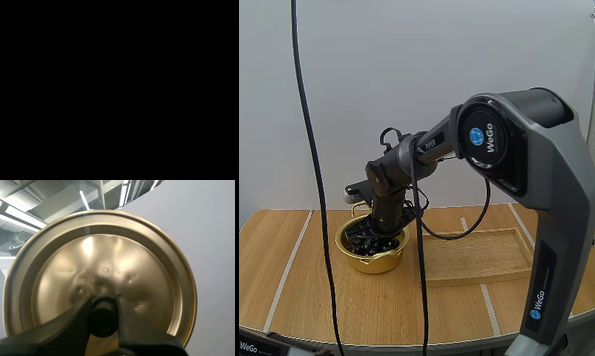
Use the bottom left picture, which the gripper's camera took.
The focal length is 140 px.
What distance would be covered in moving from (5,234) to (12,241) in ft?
0.539

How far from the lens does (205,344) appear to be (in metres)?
0.403

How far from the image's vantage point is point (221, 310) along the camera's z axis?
397 millimetres

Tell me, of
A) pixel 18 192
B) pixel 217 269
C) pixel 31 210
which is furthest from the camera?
pixel 31 210

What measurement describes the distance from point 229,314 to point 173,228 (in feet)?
0.950

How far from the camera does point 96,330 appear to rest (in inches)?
4.33

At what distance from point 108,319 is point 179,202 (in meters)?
0.425

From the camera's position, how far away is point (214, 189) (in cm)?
40.2

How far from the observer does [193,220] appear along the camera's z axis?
0.412 m

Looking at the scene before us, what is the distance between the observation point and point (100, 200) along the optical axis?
297.3 centimetres

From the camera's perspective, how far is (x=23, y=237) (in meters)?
2.191

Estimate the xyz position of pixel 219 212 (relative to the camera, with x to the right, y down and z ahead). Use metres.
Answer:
(0.281, -0.150, 0.396)

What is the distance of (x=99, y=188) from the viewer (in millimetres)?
2618

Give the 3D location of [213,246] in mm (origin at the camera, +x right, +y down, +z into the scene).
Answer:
(264, -54, 398)

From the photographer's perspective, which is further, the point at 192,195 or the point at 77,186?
the point at 77,186

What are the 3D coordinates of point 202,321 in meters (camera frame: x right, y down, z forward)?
(0.232, 0.156, 0.396)

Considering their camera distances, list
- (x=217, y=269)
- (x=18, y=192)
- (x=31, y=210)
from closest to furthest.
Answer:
(x=217, y=269)
(x=18, y=192)
(x=31, y=210)

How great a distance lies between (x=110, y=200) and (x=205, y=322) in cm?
323.4

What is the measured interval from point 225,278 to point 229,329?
0.488ft

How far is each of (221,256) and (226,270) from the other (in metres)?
0.041

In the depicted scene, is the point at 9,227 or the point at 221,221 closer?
the point at 221,221

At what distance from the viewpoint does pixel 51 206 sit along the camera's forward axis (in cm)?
261.7

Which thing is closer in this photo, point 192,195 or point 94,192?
point 192,195
